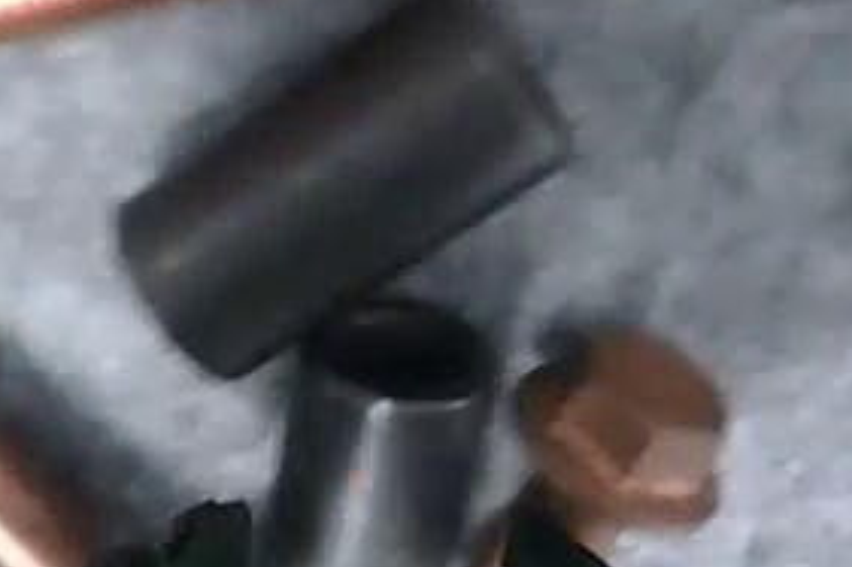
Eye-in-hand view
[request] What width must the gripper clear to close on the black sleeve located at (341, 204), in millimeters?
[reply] 17mm
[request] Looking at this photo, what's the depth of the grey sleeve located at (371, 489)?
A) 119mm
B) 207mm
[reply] A
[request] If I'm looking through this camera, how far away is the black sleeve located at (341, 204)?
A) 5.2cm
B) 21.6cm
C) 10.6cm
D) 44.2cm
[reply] C
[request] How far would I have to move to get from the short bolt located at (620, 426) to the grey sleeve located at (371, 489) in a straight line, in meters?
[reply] 0.022m
